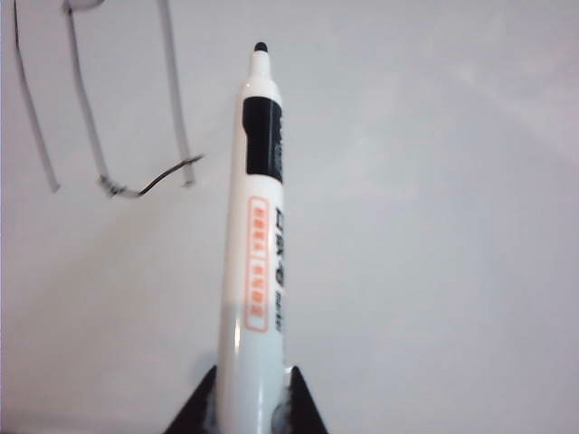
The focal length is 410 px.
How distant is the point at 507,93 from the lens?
0.269 m

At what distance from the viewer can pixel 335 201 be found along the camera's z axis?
31.8 centimetres

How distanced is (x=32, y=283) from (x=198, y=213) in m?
0.194

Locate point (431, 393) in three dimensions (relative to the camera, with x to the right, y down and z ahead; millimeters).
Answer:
(136, 177, 412)

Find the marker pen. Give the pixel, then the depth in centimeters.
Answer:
(255, 245), 10.3 centimeters

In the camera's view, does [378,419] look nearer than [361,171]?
No

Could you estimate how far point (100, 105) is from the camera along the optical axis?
11.71 inches

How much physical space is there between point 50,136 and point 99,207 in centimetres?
6.6

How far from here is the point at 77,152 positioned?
1.047 ft

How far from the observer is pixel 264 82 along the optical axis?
0.132 metres

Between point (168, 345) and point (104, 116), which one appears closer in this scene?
point (104, 116)

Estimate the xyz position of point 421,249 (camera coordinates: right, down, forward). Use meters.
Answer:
(0.101, 0.027, 0.330)

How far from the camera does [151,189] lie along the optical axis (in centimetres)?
32.9

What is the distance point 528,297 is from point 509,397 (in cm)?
12.6

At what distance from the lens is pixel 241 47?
0.884 ft

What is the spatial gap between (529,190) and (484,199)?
30 millimetres

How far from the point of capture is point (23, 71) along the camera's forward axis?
0.953ft
